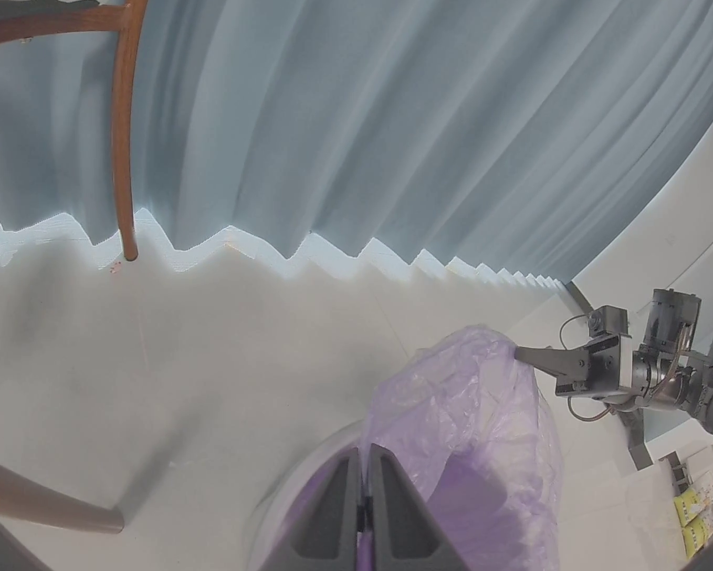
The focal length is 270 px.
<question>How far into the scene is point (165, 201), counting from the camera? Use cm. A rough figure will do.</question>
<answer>41cm</answer>
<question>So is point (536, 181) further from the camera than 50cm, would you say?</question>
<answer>yes</answer>
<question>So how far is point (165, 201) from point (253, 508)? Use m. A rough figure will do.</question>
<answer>0.50m</answer>
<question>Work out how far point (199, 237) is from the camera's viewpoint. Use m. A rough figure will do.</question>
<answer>0.47m</answer>
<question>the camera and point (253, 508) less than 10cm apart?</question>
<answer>no</answer>
